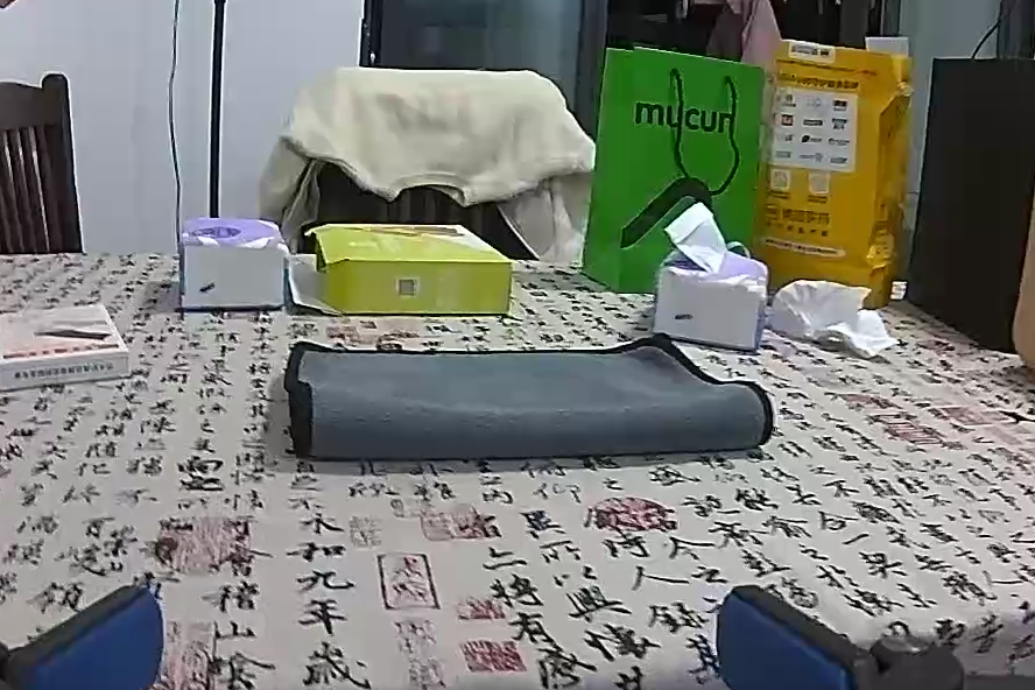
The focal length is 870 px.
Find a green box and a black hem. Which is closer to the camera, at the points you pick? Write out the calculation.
Green box: at (409, 268), depth ≈ 78.5 cm
Black hem: at (300, 415), depth ≈ 48.4 cm
Compare the depths: 48.4 < 78.5
Closer to the camera: black hem
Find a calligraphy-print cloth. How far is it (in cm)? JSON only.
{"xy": [331, 595], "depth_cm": 35.8}
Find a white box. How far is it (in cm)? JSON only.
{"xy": [60, 350], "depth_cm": 57.4}
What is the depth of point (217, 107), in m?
1.996
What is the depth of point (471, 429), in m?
0.492
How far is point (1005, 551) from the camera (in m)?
0.405
